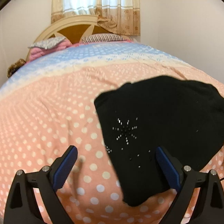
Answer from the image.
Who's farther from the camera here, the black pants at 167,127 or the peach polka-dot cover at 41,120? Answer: The peach polka-dot cover, by depth.
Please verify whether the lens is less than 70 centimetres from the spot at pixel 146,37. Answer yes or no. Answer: No
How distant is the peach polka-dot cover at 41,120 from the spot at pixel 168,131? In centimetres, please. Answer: It's about 23.1 centimetres.
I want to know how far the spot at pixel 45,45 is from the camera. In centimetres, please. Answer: Its depth is about 90.4 centimetres.
